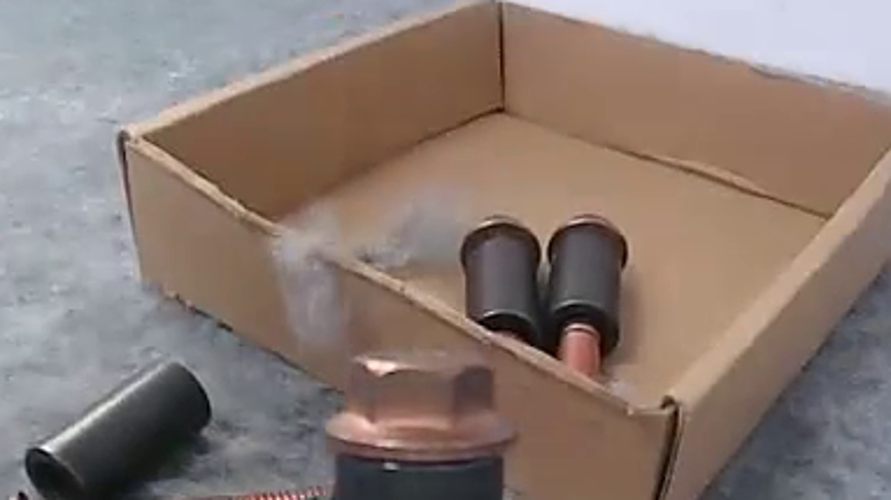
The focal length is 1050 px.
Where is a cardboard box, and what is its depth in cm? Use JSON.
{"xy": [764, 191], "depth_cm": 30.9}
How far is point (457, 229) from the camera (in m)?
0.289
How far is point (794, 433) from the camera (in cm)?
22.7
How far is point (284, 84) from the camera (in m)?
0.272
